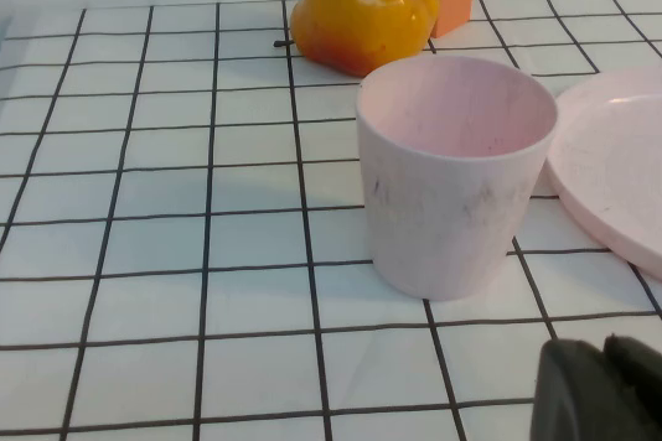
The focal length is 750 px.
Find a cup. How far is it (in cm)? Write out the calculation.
Location: (456, 129)
Opposite edges: (457, 57), (457, 296)
Size in pixels = 296 − 57 = 239 px
Actual size ≈ 10.2 cm
Depth = focal length × actual size ÷ size in pixels = 750 × 10.2 ÷ 239 = 32.0 cm
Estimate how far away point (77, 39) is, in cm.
52.0
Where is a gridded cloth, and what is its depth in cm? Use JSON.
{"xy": [153, 309], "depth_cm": 32.6}
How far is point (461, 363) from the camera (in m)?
0.301
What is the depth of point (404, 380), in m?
0.295
